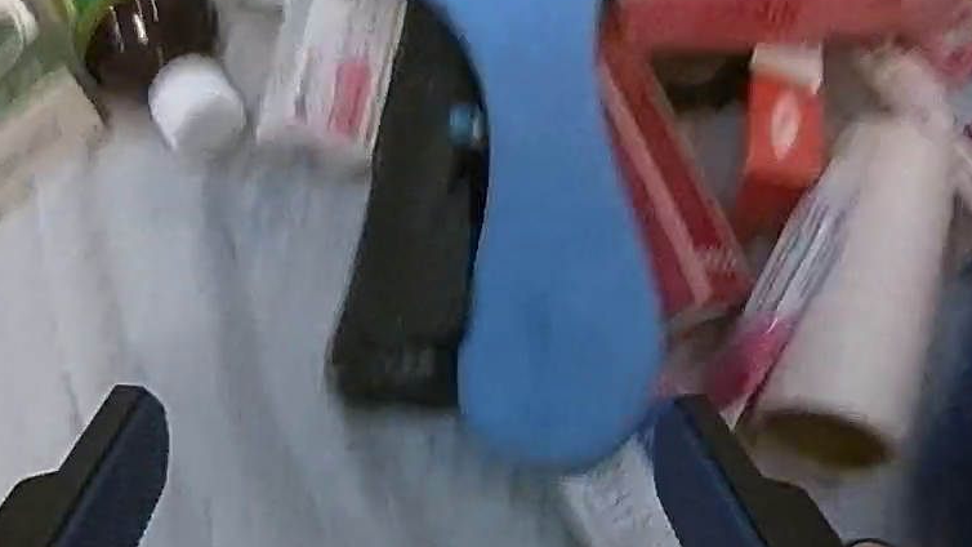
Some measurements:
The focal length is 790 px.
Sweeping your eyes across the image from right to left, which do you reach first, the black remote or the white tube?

the white tube

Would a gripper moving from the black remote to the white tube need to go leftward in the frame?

no

